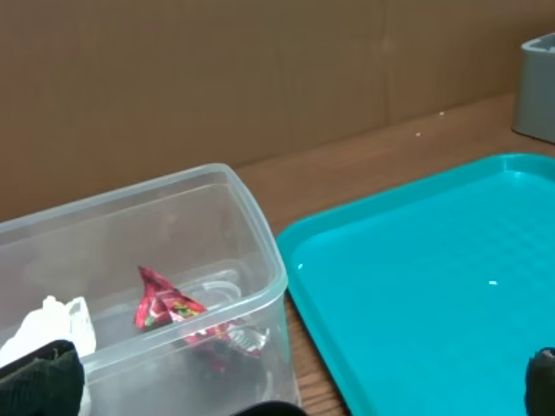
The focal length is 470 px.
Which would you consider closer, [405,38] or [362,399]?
[362,399]

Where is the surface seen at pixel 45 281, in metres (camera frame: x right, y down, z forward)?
(-0.182, 0.058, 0.377)

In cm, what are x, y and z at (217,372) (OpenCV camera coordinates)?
(-3.0, 8.2, 23.4)

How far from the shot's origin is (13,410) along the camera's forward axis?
3.02 inches

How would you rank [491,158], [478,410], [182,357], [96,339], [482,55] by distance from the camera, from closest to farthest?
[182,357]
[478,410]
[96,339]
[491,158]
[482,55]

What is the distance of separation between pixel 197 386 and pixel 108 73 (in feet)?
1.383

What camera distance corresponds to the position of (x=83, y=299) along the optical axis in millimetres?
392

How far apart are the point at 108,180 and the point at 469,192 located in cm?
43.1

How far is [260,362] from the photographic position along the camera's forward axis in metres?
0.244

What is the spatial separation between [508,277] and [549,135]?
28.5 cm

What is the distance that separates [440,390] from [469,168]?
10.57 inches

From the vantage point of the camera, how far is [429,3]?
1.950 ft

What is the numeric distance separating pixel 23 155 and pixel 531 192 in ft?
1.839

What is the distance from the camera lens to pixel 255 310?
221mm

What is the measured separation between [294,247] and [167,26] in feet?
0.982

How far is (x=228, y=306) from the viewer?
22.2 cm

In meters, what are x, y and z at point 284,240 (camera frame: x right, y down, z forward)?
(0.007, 0.029, 0.430)

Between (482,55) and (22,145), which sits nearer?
(22,145)

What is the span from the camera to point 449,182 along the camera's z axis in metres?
0.467

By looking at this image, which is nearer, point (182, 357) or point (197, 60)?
point (182, 357)

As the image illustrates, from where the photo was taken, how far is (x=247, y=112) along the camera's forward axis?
0.601 metres

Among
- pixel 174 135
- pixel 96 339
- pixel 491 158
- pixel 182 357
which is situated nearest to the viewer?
pixel 182 357

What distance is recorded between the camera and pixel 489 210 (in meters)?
0.422
